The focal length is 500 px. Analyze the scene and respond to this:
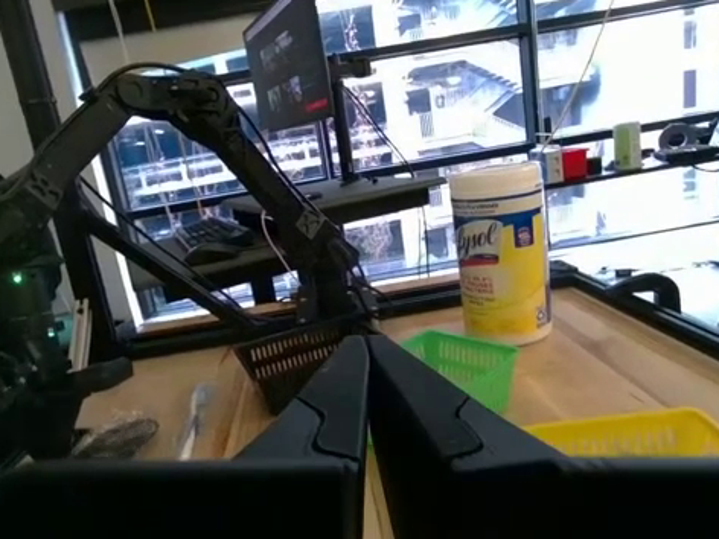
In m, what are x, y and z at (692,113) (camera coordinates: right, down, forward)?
(2.341, -1.105, 3.648)

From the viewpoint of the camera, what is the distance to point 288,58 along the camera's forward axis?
1269 millimetres

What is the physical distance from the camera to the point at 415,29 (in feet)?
11.360

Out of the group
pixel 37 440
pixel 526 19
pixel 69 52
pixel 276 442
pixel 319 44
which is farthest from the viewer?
pixel 526 19

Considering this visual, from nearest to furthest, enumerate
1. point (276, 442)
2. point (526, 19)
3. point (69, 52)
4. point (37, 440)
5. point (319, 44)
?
point (276, 442)
point (37, 440)
point (319, 44)
point (69, 52)
point (526, 19)

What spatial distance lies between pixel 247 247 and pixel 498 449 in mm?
1083

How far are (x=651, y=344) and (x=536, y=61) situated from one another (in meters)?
3.476

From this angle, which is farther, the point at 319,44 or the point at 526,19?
the point at 526,19

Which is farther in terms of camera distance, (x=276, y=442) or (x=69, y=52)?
(x=69, y=52)

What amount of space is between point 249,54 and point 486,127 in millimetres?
2498

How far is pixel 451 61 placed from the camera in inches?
138.39

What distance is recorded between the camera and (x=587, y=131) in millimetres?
3656

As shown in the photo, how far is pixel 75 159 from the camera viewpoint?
1.591ft

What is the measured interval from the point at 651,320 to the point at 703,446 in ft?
1.019

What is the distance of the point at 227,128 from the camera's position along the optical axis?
602 millimetres

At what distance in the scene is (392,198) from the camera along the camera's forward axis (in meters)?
1.211

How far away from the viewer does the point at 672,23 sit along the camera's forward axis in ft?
11.563

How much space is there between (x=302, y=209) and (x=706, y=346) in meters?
0.491

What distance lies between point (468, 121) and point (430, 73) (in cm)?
42.9

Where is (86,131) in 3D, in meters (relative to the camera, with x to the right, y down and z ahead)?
(-0.284, -0.143, 0.491)

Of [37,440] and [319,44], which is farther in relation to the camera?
[319,44]

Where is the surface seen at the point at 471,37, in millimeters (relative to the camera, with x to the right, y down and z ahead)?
(769, -1614, 3487)

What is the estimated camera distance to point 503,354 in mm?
474
